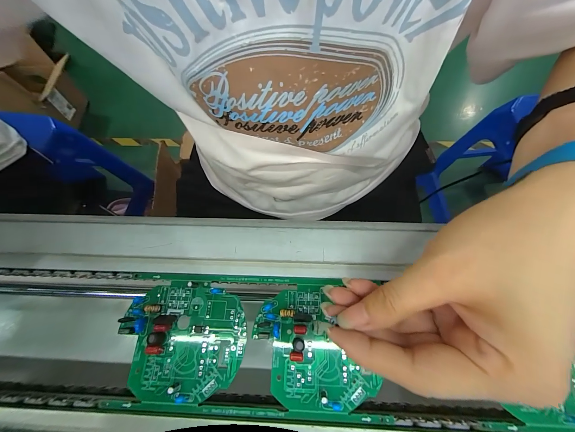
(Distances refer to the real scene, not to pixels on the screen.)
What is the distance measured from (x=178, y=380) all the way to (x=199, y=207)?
13.12 inches

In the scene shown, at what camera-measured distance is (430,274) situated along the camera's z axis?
0.381 ft

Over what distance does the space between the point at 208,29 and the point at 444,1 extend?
0.477 feet

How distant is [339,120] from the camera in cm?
20.7

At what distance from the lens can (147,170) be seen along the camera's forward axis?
1137 mm

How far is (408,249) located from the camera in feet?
0.653

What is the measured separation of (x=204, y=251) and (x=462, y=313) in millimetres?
175

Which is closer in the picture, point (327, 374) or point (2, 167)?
point (327, 374)

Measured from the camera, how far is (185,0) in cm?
14.1

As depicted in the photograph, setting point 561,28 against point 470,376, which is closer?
point 470,376

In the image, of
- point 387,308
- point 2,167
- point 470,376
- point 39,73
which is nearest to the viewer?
point 470,376

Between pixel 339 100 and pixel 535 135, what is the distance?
12.7 cm

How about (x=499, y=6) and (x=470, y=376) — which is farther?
(x=499, y=6)

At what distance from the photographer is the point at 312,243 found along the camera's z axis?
20.4 centimetres

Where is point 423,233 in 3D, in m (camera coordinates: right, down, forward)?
(0.110, 0.014, 0.200)

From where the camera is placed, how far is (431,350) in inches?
4.38

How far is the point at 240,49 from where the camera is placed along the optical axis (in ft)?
0.539

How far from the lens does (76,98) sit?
1.157 m

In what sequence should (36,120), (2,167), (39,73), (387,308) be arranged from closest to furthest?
1. (387,308)
2. (2,167)
3. (36,120)
4. (39,73)

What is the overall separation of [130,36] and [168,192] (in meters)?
0.696

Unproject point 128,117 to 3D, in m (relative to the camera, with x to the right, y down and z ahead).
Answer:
(-0.785, -0.486, 1.222)

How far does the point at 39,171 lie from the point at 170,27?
2.143 ft

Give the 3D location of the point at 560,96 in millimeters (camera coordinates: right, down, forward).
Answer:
(177, -78, 161)
